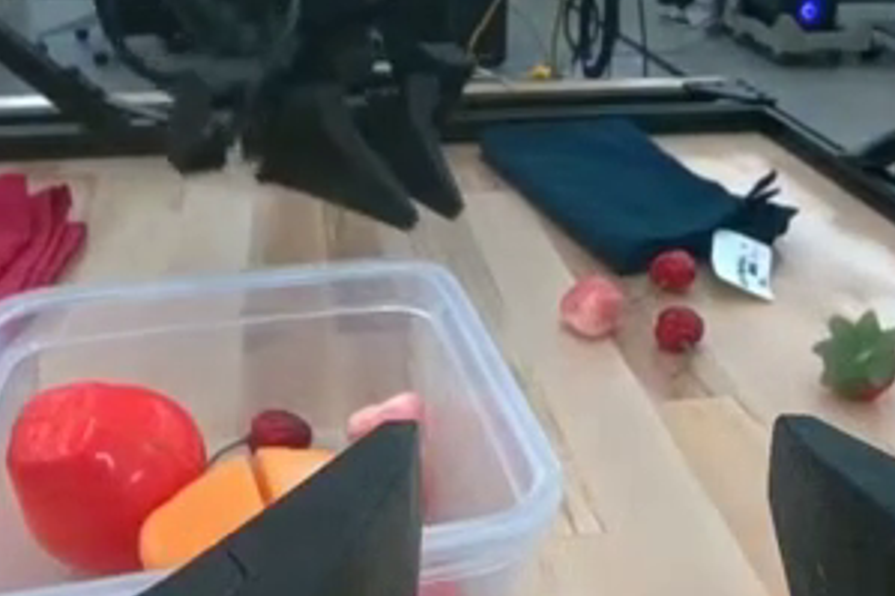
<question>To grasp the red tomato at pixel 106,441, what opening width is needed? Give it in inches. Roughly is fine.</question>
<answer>Looks like 2 in.</answer>
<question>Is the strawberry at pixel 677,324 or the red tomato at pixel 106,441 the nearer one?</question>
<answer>The red tomato, by the look of it.</answer>
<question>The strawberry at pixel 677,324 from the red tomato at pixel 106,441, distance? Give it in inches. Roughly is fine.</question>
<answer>Just about 10 in.</answer>
